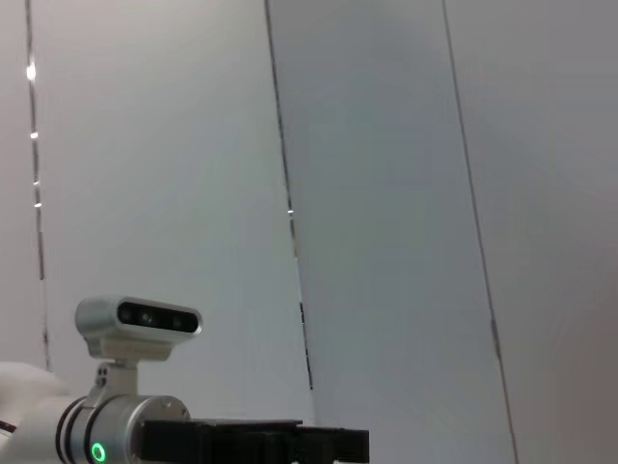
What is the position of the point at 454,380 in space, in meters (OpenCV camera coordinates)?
(0.176, 0.186, 0.743)

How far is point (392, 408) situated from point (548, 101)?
46.8 cm

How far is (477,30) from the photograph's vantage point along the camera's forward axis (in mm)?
696

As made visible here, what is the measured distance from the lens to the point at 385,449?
0.856 meters

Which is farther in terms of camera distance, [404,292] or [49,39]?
[49,39]

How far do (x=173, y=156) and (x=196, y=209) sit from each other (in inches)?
3.75

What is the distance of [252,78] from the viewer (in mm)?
1058

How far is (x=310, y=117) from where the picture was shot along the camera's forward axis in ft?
3.240

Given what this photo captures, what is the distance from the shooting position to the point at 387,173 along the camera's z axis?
2.726 ft

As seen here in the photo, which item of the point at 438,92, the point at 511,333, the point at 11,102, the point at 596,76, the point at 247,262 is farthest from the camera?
the point at 247,262

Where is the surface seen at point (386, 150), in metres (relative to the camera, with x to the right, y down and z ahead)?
(0.102, -0.118, 0.832)

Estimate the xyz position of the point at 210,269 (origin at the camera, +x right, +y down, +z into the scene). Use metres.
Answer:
(-0.172, 0.059, 0.962)

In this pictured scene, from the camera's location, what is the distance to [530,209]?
2.108 feet

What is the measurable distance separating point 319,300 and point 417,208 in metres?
0.277

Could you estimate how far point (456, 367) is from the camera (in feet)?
2.429

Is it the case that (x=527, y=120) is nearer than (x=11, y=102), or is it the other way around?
(x=527, y=120)

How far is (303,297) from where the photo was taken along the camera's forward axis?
1019 mm

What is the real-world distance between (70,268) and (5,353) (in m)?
0.142

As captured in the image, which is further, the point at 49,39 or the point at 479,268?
the point at 49,39

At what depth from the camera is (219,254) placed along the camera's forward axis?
973mm

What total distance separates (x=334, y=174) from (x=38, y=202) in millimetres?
446

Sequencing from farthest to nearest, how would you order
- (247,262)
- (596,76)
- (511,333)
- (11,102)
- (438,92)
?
(247,262)
(11,102)
(438,92)
(511,333)
(596,76)

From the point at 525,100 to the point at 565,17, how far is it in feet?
0.291
